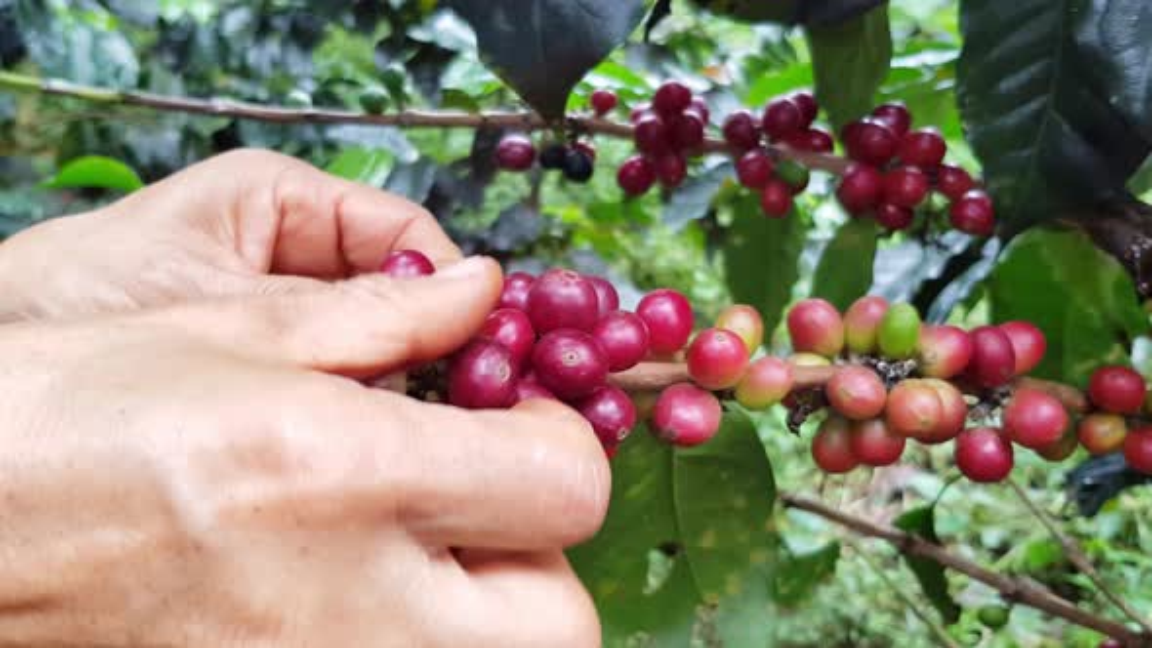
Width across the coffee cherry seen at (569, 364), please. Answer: ~0.5 inches.
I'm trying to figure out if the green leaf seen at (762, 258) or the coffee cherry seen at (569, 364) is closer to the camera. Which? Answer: The coffee cherry.
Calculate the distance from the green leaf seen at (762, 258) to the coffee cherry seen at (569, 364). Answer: ~9.2 inches.
